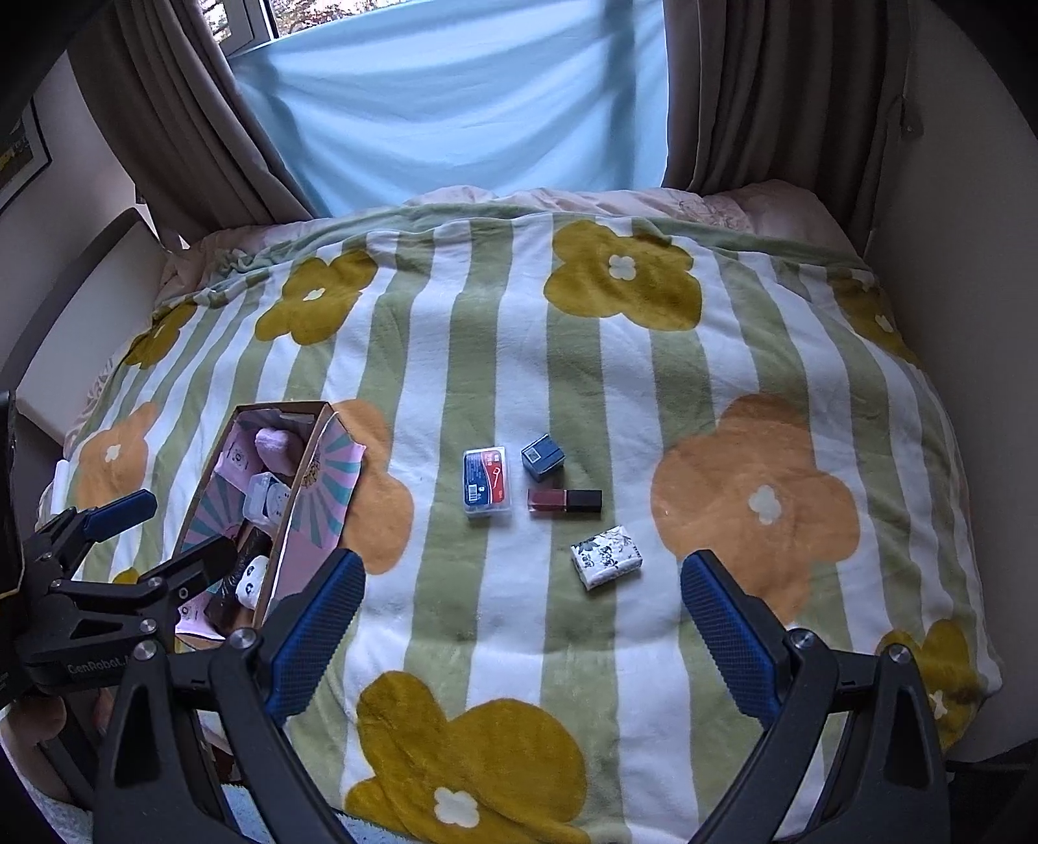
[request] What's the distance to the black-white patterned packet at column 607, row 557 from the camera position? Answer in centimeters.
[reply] About 37.1 centimeters from the camera.
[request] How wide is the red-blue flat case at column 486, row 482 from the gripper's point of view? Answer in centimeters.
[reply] It measures about 5.0 centimeters.
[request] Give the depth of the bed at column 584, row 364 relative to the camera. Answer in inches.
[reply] That's 19.0 inches.
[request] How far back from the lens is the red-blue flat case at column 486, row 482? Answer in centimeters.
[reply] It's 42.6 centimeters away.
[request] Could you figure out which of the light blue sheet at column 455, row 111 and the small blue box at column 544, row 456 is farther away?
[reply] That would be the light blue sheet.
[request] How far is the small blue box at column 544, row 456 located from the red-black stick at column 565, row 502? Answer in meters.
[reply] approx 0.054 meters
